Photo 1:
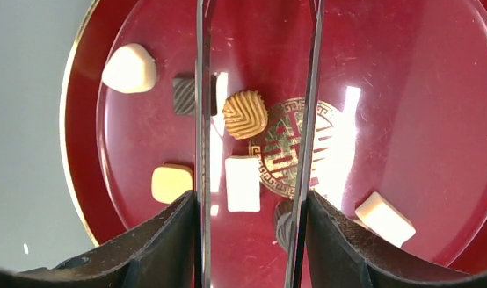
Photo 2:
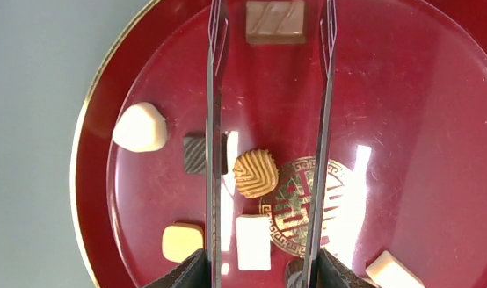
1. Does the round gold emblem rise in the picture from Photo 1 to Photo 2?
No.
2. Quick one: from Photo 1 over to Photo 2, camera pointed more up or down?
Up.
